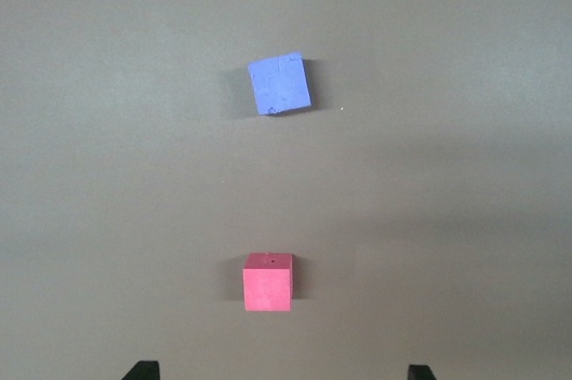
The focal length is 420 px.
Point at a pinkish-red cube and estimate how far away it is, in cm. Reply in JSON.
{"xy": [267, 273], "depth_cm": 53.4}
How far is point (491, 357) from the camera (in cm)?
63.2
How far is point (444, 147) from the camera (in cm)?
54.8
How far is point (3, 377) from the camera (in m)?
0.643
